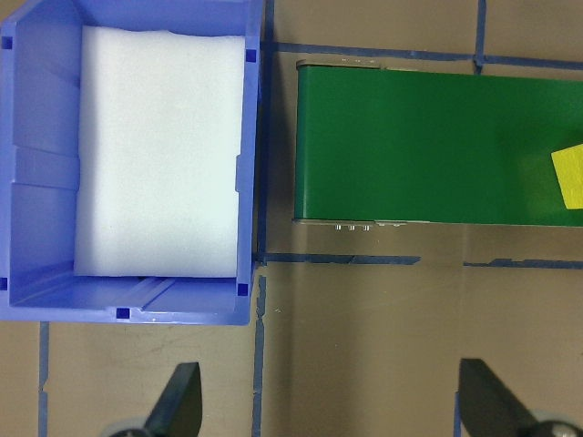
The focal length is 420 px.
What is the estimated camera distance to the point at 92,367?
479 mm

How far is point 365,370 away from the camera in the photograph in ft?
1.618

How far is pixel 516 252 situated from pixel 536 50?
0.776ft

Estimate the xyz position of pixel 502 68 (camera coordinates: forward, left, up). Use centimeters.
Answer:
(48.8, -24.0, 17.4)

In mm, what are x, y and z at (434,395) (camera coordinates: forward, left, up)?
(498, -165, -209)

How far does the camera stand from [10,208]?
1.105 ft

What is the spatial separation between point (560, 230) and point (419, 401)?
10.29 inches

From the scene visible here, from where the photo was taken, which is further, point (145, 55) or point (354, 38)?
point (354, 38)

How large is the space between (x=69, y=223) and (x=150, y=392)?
8.35 inches

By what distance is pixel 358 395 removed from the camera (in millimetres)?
494

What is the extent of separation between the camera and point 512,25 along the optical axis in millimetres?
486

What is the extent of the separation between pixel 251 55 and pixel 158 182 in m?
0.177

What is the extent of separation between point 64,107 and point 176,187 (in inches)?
5.08

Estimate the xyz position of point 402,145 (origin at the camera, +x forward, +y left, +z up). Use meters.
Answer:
(0.417, -0.106, 0.073)

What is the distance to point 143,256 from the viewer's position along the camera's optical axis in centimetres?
44.2

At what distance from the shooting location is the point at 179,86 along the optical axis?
440 millimetres

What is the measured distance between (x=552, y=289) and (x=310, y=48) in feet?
1.314

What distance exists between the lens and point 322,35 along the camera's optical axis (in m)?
0.477

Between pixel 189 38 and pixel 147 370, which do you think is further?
pixel 147 370

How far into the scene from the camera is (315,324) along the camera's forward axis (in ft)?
1.603

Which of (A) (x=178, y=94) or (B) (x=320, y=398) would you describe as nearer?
(A) (x=178, y=94)
